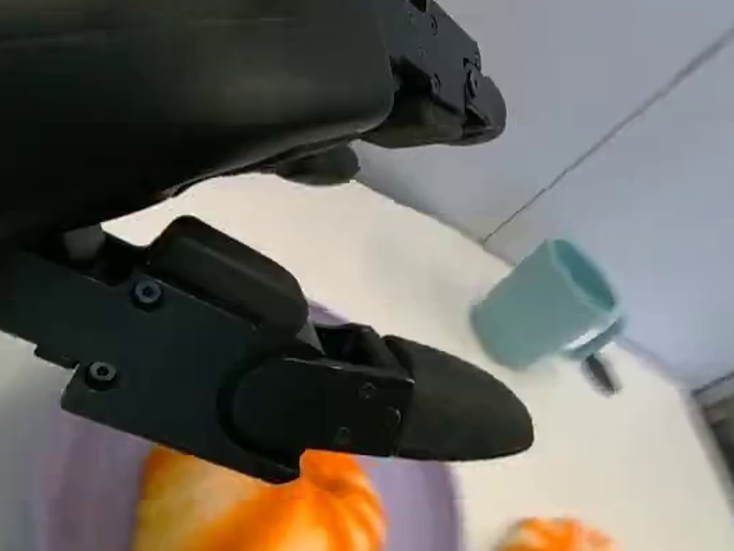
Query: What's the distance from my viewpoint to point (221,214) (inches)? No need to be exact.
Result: 14 inches
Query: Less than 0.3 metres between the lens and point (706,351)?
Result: No
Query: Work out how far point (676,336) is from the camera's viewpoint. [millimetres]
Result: 557 millimetres
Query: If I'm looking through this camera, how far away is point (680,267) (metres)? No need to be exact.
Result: 0.50 metres
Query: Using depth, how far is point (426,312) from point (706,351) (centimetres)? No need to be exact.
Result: 36 centimetres
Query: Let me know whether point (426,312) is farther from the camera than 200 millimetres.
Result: Yes
